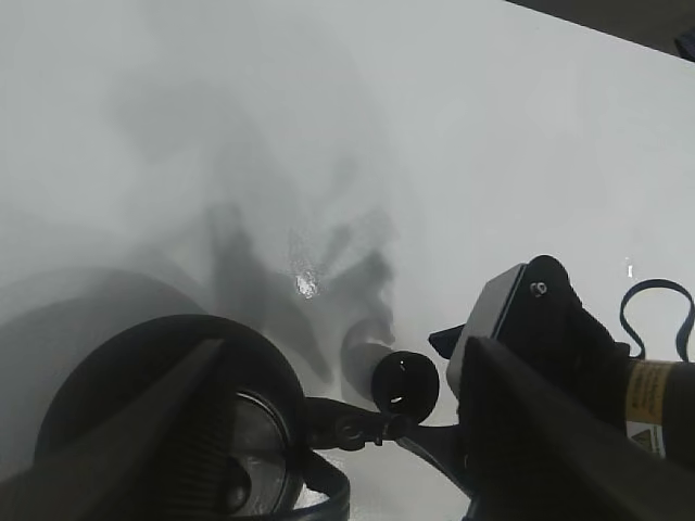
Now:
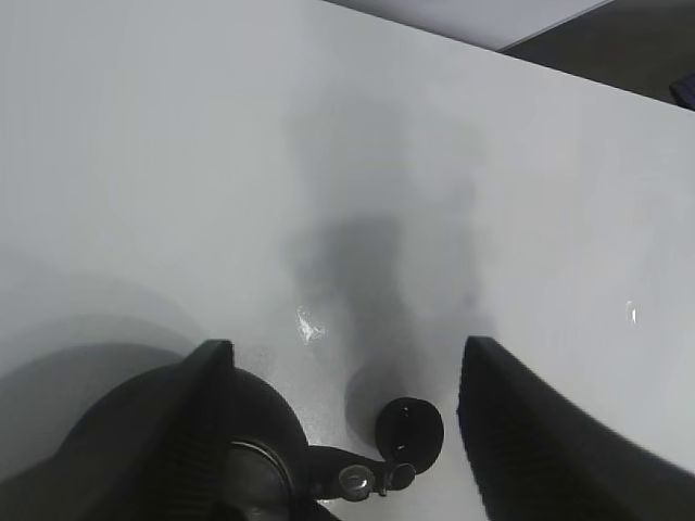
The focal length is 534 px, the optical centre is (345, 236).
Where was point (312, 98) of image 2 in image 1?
[304, 46]
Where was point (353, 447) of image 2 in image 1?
[349, 398]
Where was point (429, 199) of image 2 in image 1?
[425, 152]
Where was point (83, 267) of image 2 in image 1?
[70, 221]
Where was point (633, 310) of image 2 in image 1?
[630, 266]
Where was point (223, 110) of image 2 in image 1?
[211, 58]
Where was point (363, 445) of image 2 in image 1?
[359, 397]
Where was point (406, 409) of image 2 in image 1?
[402, 363]
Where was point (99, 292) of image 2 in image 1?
[88, 247]
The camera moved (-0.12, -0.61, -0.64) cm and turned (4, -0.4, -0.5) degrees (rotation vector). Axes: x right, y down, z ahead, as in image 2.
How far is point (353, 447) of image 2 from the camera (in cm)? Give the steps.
Same point in image 1: (349, 398)
Lens distortion: small
Without the rotation = (349, 398) rotated by (-4, 0.4, 0.5) degrees = (351, 440)
Disparity in y = 440 - 447 = -7 px, too small to triangulate
Depth ~ 38.6 cm
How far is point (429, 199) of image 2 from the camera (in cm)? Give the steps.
Same point in image 1: (425, 152)
Lens distortion: small
Without the rotation = (425, 152) rotated by (-4, 0.4, 0.5) degrees = (429, 190)
Disparity in y = 190 - 199 = -9 px, too small to triangulate
Depth ~ 45.7 cm
